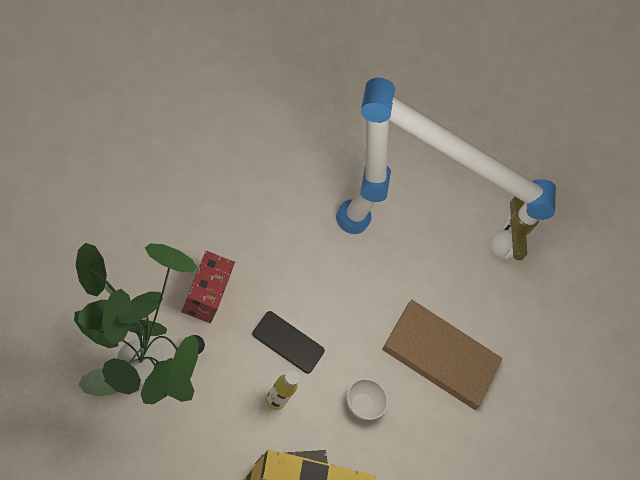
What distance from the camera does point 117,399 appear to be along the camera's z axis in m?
1.998

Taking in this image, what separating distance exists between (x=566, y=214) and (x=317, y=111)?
2.304 ft

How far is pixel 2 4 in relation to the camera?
2.378 meters

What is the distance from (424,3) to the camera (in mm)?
2792

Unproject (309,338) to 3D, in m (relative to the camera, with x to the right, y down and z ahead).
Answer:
(-0.023, 0.217, 2.178)

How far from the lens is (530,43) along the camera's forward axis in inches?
111.75

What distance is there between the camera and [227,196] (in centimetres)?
230.2

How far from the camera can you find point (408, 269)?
2349mm

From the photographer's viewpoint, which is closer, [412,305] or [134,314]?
[134,314]

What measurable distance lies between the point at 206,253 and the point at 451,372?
2.004 ft

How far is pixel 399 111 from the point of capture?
1.981m

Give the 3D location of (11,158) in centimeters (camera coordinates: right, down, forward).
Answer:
(-68.4, -18.1, 218.8)

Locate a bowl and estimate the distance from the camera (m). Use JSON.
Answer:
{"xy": [367, 399], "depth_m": 2.153}

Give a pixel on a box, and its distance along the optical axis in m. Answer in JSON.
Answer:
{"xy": [208, 287], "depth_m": 2.089}

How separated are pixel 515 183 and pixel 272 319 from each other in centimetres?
60.5

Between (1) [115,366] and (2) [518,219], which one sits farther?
(2) [518,219]

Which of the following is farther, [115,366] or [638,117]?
[638,117]

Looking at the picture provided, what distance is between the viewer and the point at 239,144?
7.813ft

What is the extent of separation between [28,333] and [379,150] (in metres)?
0.817
